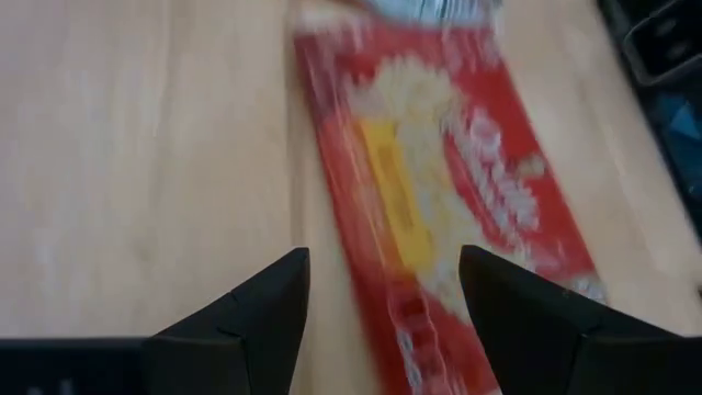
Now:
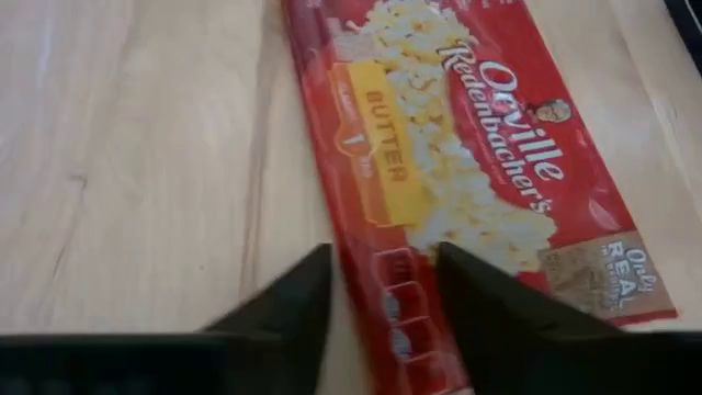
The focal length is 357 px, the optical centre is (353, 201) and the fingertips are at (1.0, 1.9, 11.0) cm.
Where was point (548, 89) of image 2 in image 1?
[526, 147]
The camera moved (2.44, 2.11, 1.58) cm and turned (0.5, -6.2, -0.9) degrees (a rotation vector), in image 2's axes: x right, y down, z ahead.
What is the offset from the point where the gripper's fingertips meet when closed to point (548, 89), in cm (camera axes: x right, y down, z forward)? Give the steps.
Match in image 1: (526, 147)
Lens distortion: small
Corrected for the turn = (526, 147) rotated by (-0.5, 6.2, 0.9) degrees = (577, 150)
Parallax in y = 150 - 89 = 61 px
Pixels from centre = 150 - 201 = -51 px
Depth = (focal length * move down - pixels from centre * move ahead) / parallax = (357 * 2.11 - (-51) * 1.58) / 61 = (753.27 - (-80.58)) / 61 = 833.85 / 61 = 13.7 cm
Right of the camera = (x - centre x) * depth / focal length = (548 - 353) * 13.7 / 357 = 7.5 cm
Down from the camera = (y - centre y) * depth / focal length = (89 - 201) * 13.7 / 357 = -4.3 cm
Offset = (right, down, depth) - fingertips = (7.5, -4.3, 13.7) - (1.0, 1.9, 11.0) = (6.5, -6.2, 2.7) cm
Between the fingers? no
